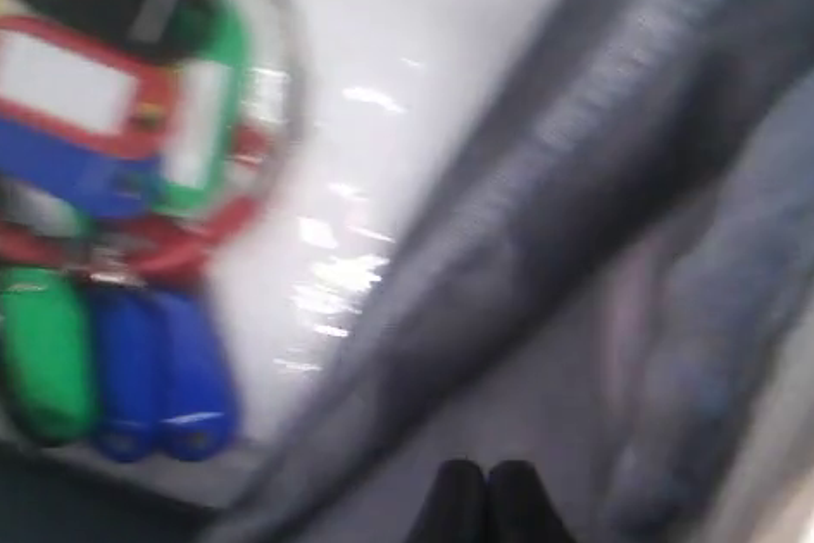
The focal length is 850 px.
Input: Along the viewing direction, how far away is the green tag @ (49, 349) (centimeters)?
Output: Approx. 21 cm.
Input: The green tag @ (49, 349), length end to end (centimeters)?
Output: Approx. 4 cm.
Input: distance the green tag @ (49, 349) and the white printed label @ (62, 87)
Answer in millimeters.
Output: Approx. 62 mm.
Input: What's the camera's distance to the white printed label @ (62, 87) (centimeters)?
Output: Approx. 19 cm.
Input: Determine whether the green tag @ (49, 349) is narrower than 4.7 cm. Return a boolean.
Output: True
